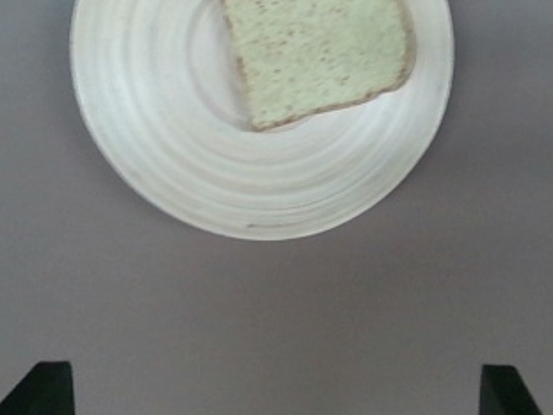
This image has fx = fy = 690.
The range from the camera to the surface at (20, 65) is 58.0 centimetres.
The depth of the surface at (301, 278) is 64.6 centimetres.
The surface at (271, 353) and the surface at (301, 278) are 7.8 centimetres apart.
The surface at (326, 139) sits 58.9 centimetres from the camera.
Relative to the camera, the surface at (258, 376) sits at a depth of 66.9 centimetres.
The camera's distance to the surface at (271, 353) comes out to 66.3 centimetres.
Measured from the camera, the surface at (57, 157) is 60.4 centimetres away.
